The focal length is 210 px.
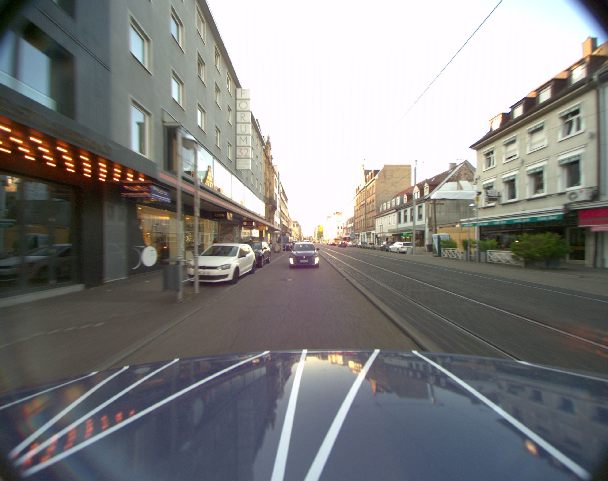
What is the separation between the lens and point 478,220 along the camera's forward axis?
719 inches

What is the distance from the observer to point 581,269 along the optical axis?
11789 mm

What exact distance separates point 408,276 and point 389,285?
2281 mm

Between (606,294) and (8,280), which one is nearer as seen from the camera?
(8,280)

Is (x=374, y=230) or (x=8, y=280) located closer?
(x=8, y=280)

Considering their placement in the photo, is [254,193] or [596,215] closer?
[596,215]

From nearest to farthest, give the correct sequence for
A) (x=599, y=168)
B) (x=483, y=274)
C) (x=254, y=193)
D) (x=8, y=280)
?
(x=8, y=280) → (x=483, y=274) → (x=599, y=168) → (x=254, y=193)

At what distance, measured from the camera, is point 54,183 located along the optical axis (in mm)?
5656

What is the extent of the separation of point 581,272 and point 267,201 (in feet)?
110

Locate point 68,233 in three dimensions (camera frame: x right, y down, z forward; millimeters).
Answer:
(-6857, -271, 6177)

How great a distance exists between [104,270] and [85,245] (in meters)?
1.01

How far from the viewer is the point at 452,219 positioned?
28.5 meters

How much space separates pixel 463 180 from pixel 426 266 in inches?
932

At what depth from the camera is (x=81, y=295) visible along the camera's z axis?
20.6 feet

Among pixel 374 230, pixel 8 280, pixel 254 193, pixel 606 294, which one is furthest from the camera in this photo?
pixel 374 230

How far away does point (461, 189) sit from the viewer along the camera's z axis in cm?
2876

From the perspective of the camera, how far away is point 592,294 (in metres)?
6.62

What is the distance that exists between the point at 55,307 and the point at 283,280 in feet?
21.3

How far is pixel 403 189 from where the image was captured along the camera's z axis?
50.4 meters

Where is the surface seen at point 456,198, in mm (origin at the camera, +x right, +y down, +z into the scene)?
(20069, -5949, 28374)

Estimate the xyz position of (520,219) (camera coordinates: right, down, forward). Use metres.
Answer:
(14.78, -1.59, 14.68)

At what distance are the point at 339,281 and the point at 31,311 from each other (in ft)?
28.1

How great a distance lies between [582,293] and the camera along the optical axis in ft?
22.4
